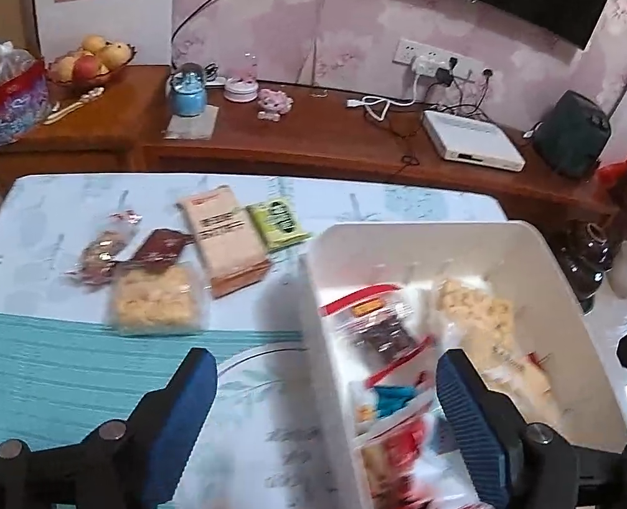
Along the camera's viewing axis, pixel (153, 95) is 87.4 cm out.
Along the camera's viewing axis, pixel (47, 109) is 74.4 cm out.
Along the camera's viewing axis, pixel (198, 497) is 23.3 cm out.
